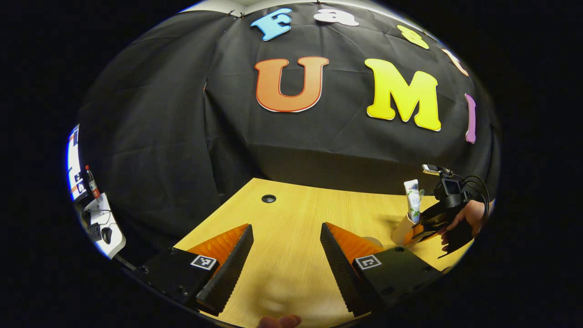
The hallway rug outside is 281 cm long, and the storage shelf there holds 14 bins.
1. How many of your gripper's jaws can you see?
Two jaws
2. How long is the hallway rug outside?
The hallway rug is 281 cm long.
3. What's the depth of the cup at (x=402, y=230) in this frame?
around 237 mm
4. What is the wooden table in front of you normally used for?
It is normally used for putting things on or working at.
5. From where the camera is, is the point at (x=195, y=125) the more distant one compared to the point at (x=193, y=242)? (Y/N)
Y
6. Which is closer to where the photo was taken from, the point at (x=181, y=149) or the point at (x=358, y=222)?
the point at (x=358, y=222)
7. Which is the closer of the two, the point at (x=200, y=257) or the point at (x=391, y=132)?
the point at (x=200, y=257)
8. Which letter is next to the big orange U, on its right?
The yellow M
